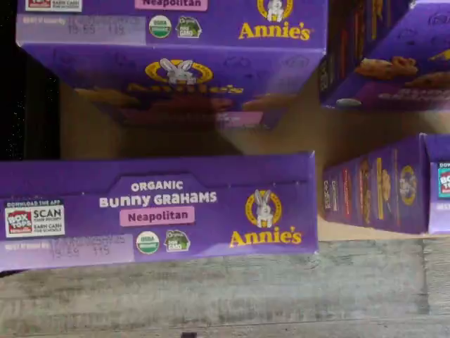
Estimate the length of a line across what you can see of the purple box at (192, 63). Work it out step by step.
Physical size: about 13.3 cm
Endpoints: (43, 63), (318, 63)
Size in the image = 318 - 43 = 275 px
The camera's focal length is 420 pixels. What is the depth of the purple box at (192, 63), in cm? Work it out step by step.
Distance = focal length * physical size / size in the image = 420 * 13.3 / 275 = 20.3 cm
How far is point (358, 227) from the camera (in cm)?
38.1
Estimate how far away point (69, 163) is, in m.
0.18
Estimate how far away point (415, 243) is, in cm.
45.0
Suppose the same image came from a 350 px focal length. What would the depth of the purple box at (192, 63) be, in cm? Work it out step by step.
Distance = focal length * physical size / size in the image = 350 * 13.3 / 275 = 16.9 cm
